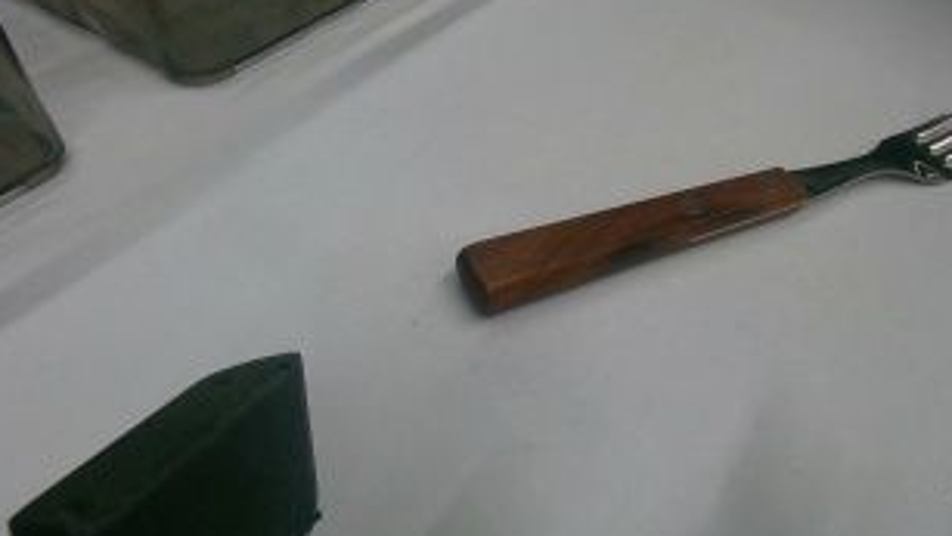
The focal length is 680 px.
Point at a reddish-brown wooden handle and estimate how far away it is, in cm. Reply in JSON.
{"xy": [525, 264], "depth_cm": 15.4}
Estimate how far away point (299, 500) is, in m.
0.085
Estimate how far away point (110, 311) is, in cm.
14.2
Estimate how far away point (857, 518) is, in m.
0.138
